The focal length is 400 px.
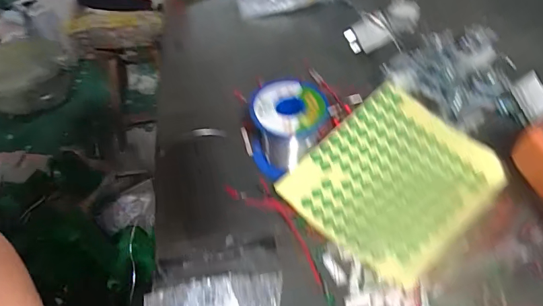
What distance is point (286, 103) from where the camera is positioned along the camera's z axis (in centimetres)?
33.7

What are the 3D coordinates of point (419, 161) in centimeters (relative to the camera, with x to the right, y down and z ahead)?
(12.9, 0.8, 35.2)

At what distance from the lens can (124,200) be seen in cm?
96.2

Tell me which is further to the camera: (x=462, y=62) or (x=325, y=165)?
(x=462, y=62)

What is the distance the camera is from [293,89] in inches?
13.72

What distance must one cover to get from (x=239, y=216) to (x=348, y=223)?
0.090m

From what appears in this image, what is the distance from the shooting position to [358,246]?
0.301m

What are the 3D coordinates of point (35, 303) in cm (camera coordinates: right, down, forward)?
(-16.2, 10.3, 26.9)

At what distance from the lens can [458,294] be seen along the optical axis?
0.287 meters

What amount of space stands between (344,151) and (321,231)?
77 mm

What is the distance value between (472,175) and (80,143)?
5.177 feet

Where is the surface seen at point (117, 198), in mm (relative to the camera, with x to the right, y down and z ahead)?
(-376, 110, 959)

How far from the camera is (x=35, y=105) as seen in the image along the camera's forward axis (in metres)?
1.605

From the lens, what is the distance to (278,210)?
0.336 meters

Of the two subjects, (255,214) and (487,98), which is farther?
(487,98)

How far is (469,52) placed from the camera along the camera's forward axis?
425mm

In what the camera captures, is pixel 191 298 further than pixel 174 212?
No

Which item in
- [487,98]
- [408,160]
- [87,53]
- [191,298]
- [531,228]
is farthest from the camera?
[87,53]

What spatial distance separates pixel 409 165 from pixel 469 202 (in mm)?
55

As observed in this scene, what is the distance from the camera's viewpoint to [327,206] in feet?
1.090

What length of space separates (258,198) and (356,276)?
0.334 feet

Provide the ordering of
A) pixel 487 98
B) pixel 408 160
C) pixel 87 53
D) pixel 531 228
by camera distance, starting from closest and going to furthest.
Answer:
pixel 531 228 → pixel 408 160 → pixel 487 98 → pixel 87 53

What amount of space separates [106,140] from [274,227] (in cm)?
138.4
